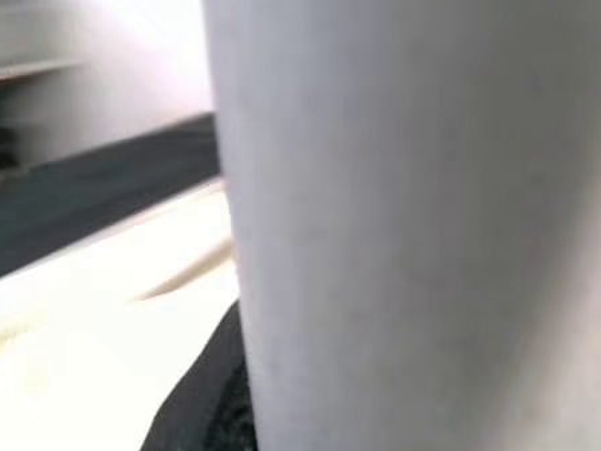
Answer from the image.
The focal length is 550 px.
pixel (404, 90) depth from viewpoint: 4.5 centimeters
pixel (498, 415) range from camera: 5.7 centimeters
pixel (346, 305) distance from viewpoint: 5.5 centimeters
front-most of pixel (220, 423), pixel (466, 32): pixel (466, 32)
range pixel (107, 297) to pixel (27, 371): 6.9 centimeters
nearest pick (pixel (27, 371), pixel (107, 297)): pixel (27, 371)
